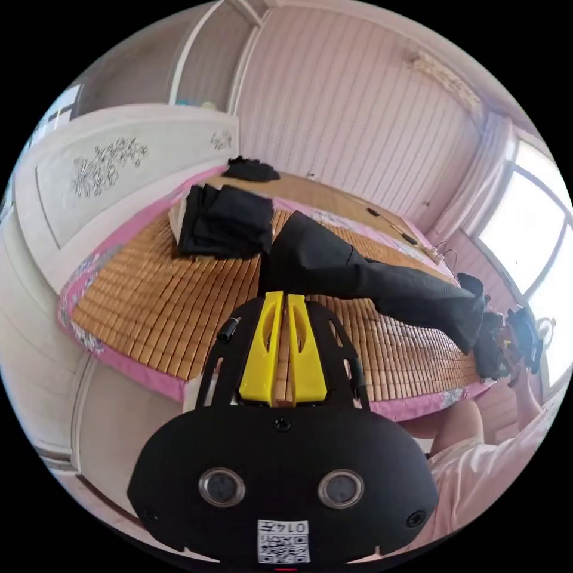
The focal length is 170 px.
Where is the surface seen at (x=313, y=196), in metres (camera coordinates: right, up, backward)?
(0.206, 0.767, -1.213)

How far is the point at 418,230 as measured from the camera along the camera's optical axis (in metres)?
1.621

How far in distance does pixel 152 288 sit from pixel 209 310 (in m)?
0.185

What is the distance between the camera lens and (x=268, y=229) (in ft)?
1.788

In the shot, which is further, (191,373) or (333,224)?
(333,224)

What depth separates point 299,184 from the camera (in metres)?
1.378

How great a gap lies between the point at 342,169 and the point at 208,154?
1.396m

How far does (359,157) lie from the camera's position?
138.7 cm

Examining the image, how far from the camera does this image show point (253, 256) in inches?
21.21

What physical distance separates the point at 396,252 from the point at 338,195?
89.8 cm

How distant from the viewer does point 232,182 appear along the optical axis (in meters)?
1.061

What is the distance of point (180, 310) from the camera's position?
35.8 centimetres

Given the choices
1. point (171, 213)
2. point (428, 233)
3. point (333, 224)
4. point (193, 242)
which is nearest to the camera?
point (193, 242)

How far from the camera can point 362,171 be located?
1499 mm

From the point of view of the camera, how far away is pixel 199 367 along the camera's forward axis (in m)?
0.289

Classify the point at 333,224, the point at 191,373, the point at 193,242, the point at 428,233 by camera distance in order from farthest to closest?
the point at 428,233 → the point at 333,224 → the point at 193,242 → the point at 191,373

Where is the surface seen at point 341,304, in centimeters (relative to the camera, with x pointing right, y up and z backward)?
(16.8, -4.0, -50.7)

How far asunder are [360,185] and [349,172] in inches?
8.32

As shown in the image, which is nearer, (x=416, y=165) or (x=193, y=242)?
(x=193, y=242)

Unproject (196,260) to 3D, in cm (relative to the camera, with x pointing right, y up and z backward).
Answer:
(-27.9, 9.5, -46.3)

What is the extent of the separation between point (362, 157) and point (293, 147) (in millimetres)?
760

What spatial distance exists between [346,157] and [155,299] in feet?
6.807

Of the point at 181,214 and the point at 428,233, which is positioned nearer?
the point at 181,214
